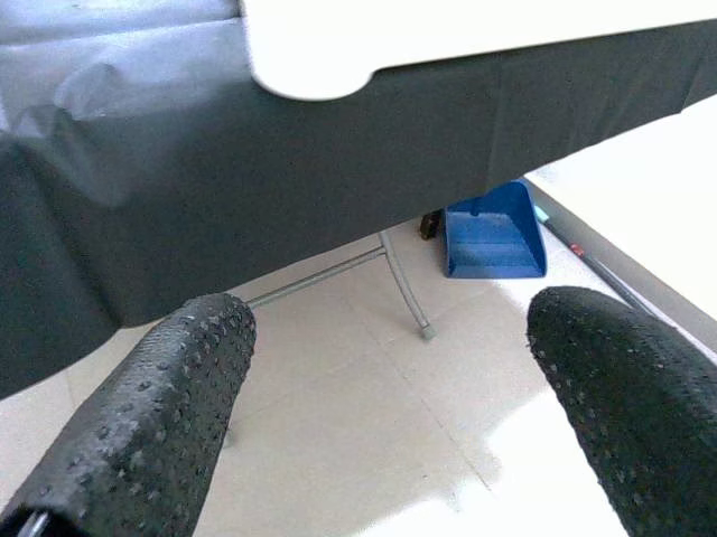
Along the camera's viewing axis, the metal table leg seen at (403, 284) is 85 cm out.
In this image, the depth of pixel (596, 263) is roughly 109 cm.
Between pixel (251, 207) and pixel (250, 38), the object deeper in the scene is pixel (251, 207).
